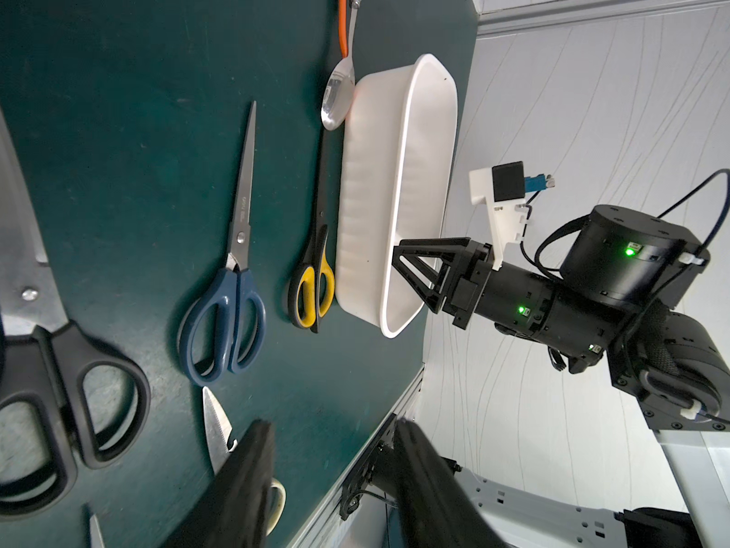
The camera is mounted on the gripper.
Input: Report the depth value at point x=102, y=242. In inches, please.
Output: Approximately 5 in.
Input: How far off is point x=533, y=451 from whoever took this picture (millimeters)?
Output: I'd say 714 mm.
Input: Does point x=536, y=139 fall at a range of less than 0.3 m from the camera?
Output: Nope.
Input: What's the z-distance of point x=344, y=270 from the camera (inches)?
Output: 12 in.
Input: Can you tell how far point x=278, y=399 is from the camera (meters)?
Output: The depth is 0.27 m.
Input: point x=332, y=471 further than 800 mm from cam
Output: Nope.
